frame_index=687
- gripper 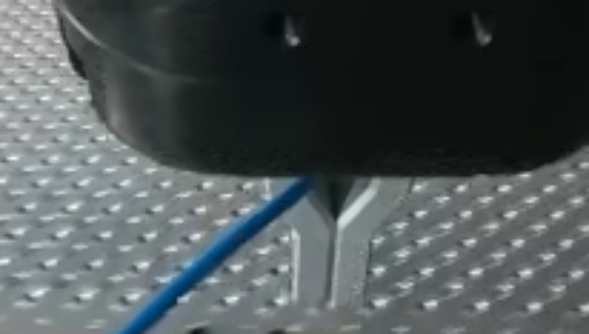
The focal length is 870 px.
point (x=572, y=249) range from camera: 0.372 metres
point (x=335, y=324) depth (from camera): 0.335 metres
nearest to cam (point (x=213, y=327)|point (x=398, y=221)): point (x=213, y=327)
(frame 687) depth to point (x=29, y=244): 0.378 metres
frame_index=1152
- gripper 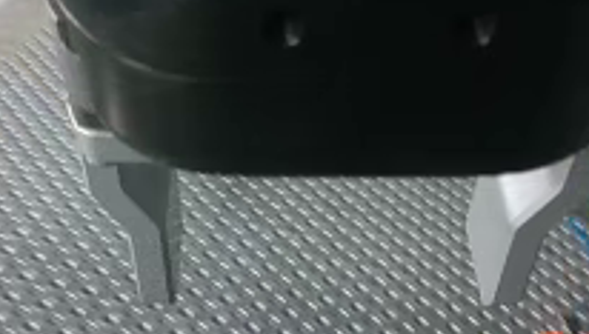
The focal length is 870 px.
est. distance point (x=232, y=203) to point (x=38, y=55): 0.266 metres
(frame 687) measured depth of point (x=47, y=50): 0.533 metres
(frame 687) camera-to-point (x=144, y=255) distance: 0.370 metres
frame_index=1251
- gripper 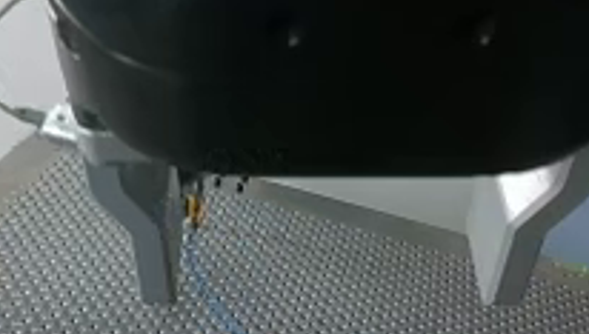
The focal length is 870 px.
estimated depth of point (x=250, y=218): 1.054 metres
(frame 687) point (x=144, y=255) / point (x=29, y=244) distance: 0.053 metres
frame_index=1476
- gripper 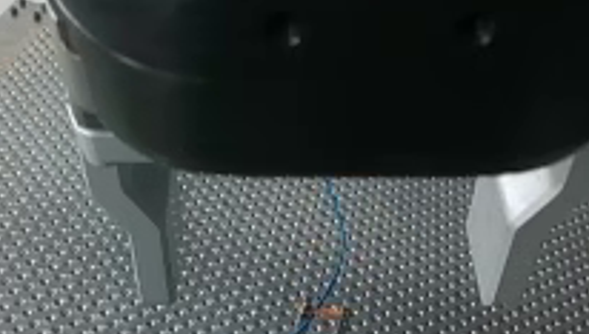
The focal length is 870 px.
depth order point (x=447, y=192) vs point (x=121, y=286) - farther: point (x=447, y=192)
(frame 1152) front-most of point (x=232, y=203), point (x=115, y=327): point (x=115, y=327)
